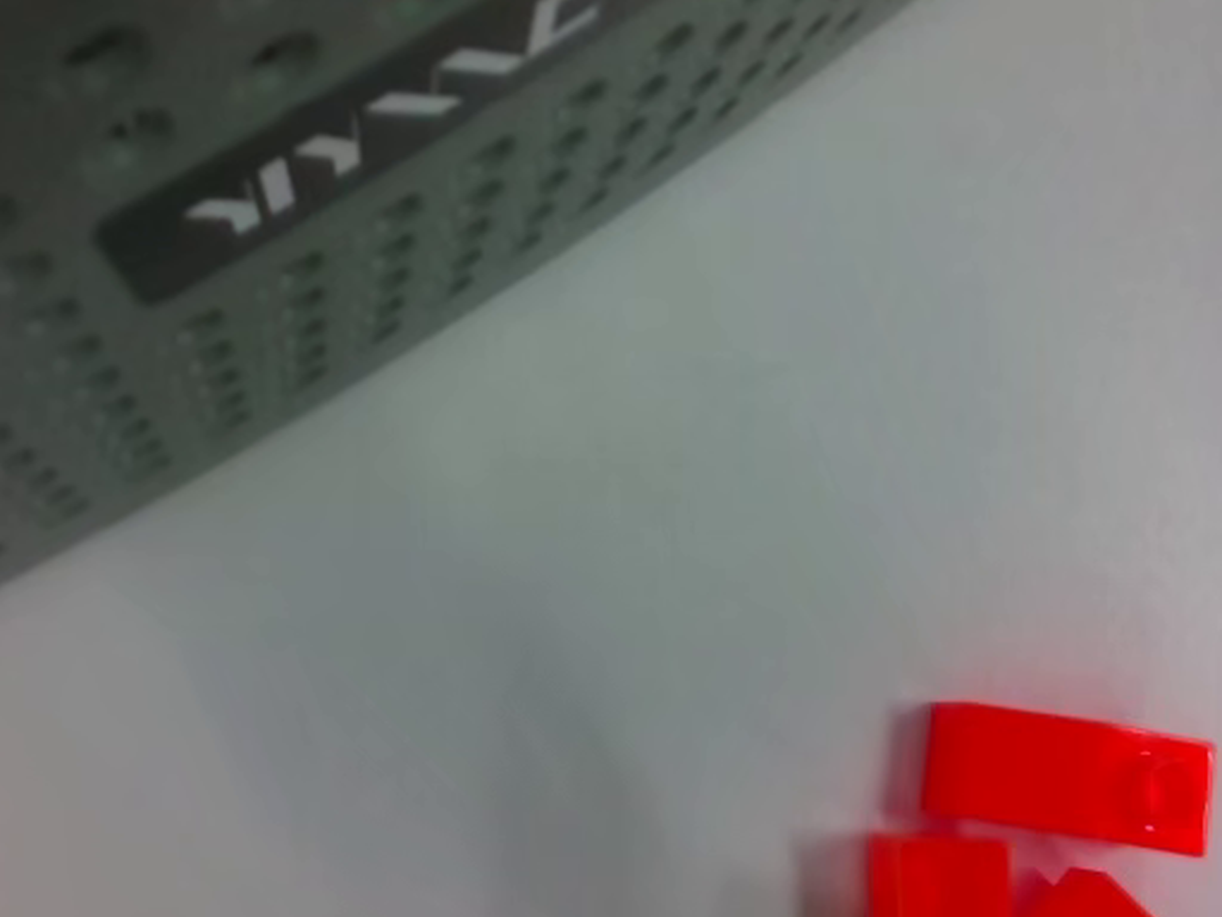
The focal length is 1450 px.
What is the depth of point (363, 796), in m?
0.201
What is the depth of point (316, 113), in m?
0.099
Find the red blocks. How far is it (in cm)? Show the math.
Location: (1056, 777)
Opposite edges: (1059, 833), (1075, 717)
Span in the image = √((1075 − 1059)² + (833 − 717)²) = 117 px
Real span ≈ 1.5 cm
Depth = focal length × real span / span in the image = 1450 × 1.5 / 117 = 18.6 cm
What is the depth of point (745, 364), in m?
0.217
